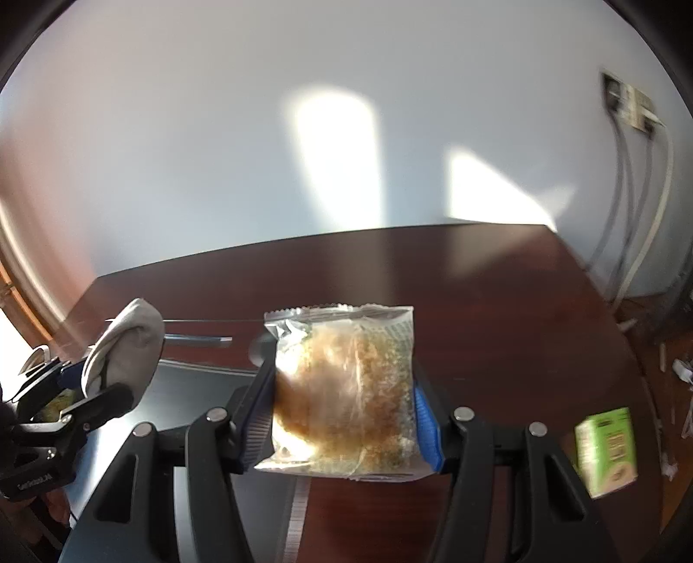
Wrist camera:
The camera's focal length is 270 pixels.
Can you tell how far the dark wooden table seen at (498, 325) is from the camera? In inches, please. That's 9.2 inches.
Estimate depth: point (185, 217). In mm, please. Depth: 436 millimetres.
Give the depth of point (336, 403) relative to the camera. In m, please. Around 0.096 metres.
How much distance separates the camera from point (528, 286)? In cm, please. 26.2 centimetres or so.
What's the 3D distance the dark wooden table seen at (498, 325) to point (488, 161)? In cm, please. 24.4 centimetres
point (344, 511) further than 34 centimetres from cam No.
